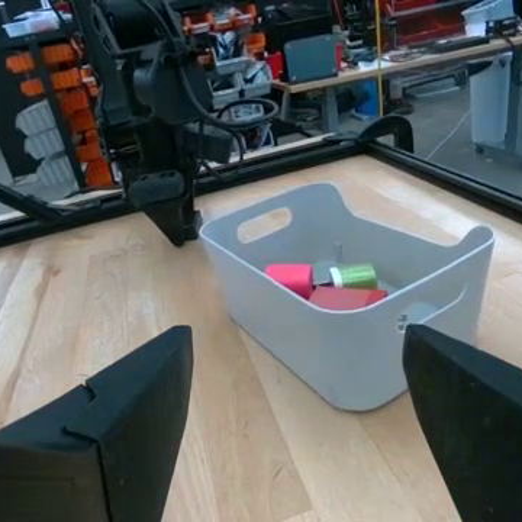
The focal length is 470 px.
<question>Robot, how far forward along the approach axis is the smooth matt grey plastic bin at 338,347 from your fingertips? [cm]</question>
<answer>13.1</answer>
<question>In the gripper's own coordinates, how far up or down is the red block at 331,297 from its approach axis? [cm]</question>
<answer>9.3 down</answer>
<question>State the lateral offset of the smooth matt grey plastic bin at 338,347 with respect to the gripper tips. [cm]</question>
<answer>3.7 right</answer>
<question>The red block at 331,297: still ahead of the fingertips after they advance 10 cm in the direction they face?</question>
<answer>yes</answer>
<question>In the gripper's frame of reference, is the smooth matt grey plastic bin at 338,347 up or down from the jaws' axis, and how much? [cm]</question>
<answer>7.8 down</answer>
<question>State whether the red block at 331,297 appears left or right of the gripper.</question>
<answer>right</answer>
